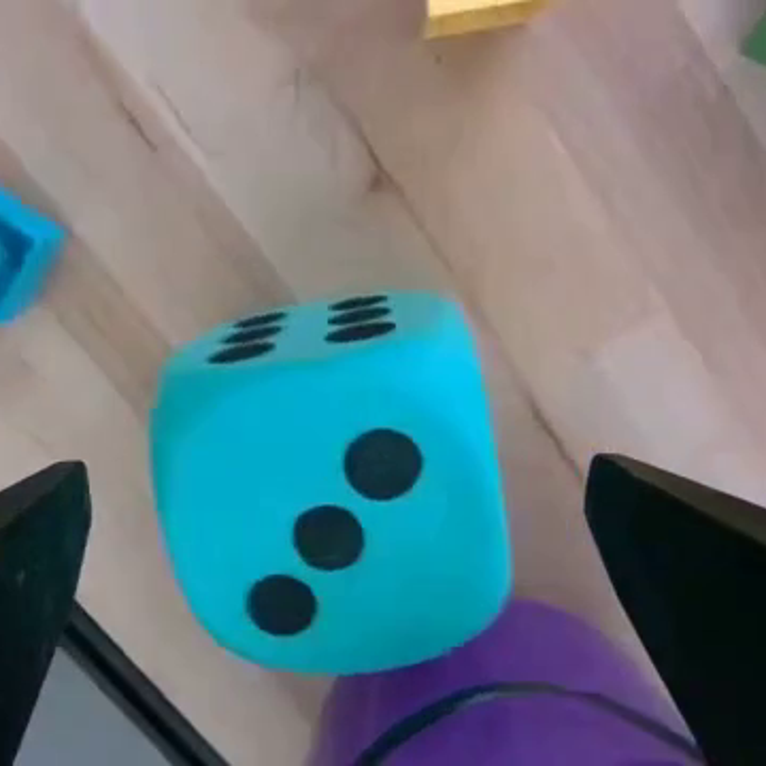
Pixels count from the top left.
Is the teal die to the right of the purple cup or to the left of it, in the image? left
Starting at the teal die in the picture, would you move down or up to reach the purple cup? down
